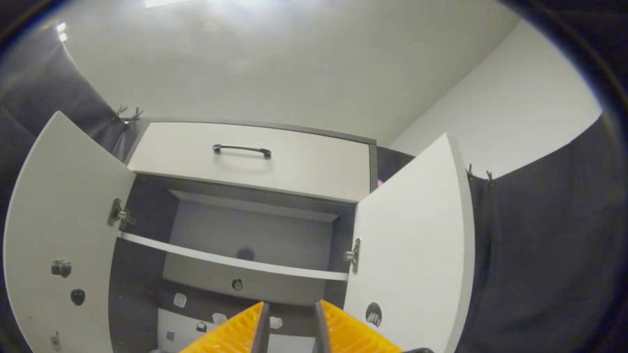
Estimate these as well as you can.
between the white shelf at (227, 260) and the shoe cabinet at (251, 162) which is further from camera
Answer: shoe cabinet
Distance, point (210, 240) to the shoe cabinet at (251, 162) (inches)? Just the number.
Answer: 13.9
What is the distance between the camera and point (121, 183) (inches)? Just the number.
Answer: 13.2
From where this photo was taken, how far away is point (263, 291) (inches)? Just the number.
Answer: 21.5
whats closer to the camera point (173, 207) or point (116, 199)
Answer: point (116, 199)
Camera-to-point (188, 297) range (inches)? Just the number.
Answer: 19.4
